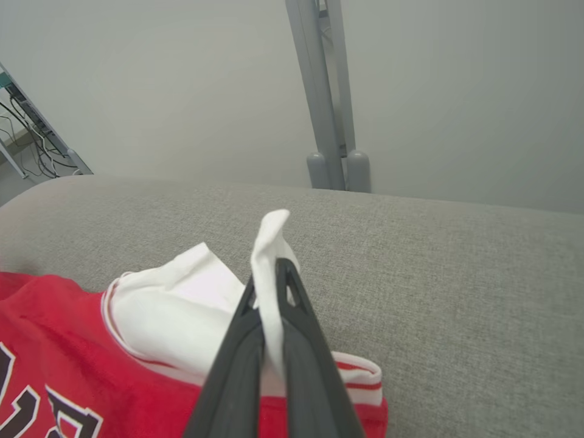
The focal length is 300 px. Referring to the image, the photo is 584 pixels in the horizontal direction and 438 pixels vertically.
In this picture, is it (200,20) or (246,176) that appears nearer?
(200,20)

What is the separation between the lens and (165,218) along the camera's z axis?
0.307 metres

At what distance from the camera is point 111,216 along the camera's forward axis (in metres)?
0.336

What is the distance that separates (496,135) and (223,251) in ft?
1.284

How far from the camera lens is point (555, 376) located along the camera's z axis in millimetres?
131

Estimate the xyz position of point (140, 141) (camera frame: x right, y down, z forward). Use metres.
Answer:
(-0.402, -0.206, 0.783)

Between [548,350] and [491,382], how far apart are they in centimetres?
3.4

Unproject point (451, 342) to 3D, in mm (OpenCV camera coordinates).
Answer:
(81, 62, 151)

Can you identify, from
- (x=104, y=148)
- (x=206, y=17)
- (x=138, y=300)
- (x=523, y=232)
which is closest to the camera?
(x=138, y=300)

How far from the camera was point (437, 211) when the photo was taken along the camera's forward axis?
23.9cm

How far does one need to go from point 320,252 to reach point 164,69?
21.92 inches

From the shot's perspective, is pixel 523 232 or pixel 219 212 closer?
pixel 523 232

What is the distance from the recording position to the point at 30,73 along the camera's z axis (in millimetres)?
747

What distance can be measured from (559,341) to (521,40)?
33.9 cm

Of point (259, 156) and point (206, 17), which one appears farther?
point (259, 156)

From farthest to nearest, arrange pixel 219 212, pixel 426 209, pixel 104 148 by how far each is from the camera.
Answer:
1. pixel 104 148
2. pixel 219 212
3. pixel 426 209

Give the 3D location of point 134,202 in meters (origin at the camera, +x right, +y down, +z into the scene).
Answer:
(-0.193, -0.021, 0.355)

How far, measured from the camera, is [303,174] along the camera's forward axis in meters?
0.613

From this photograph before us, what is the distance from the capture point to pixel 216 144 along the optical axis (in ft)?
2.179

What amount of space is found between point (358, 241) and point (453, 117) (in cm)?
30.3

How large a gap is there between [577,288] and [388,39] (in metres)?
0.358

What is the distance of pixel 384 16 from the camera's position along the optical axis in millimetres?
389

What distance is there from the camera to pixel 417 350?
0.494 ft
